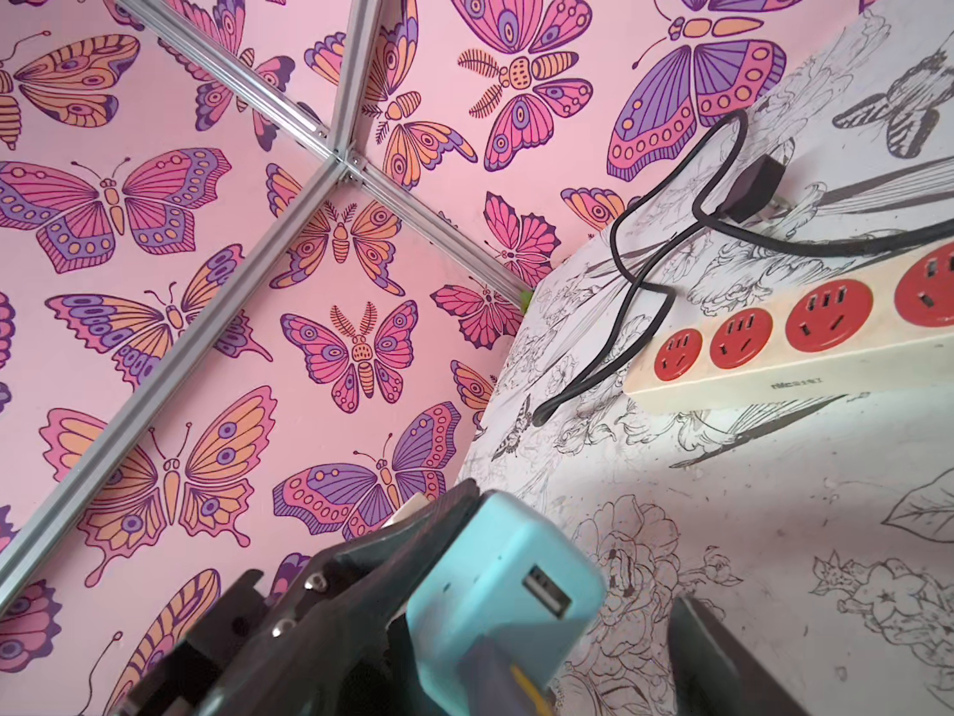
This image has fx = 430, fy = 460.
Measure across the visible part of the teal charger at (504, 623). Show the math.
True span ≈ 3.7 cm
Edge pixels: (432, 569), (560, 664)
Apparent span = √((560 − 432)² + (664 − 569)²) = 159 px
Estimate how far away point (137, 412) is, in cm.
52.3
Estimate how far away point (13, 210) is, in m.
0.535
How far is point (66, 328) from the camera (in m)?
0.532
